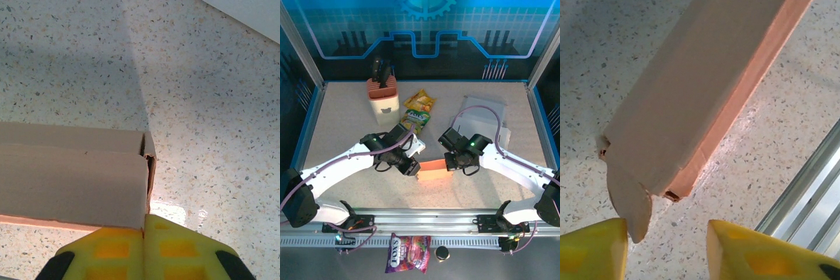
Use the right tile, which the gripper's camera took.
the paper box at (712, 83) camera range:
4 inches
Up/down (gripper camera) from the tool axis to the paper box at (712, 83):
up
